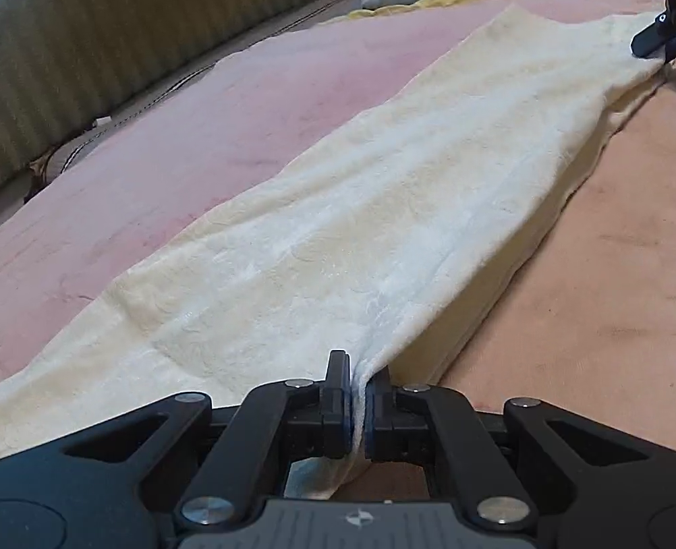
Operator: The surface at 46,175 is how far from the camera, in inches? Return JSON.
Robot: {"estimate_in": 46.0}
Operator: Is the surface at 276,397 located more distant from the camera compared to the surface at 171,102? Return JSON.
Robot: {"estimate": false}
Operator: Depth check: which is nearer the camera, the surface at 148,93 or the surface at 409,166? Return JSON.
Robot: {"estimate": "surface at 409,166"}
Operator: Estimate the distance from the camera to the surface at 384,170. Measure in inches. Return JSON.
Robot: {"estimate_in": 10.0}
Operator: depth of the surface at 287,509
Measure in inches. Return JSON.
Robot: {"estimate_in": 2.5}
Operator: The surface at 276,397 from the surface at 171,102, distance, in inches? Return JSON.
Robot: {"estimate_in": 30.5}
